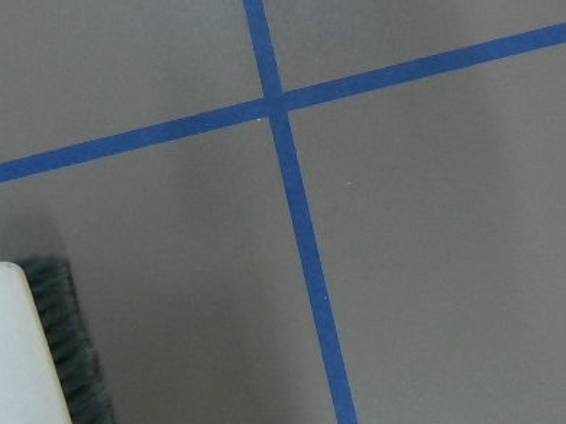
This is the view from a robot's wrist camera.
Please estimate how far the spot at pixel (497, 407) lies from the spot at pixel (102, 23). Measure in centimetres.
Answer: Straight line: 28.4 centimetres.
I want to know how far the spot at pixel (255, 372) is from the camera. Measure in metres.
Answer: The spot at pixel (255, 372) sits about 0.344 metres away.
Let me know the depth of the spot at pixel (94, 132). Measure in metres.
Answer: Roughly 0.359 metres.
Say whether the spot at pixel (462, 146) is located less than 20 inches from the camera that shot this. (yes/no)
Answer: yes
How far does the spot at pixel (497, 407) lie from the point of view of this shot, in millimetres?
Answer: 327 millimetres, roughly.
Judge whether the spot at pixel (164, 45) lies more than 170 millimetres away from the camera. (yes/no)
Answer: yes
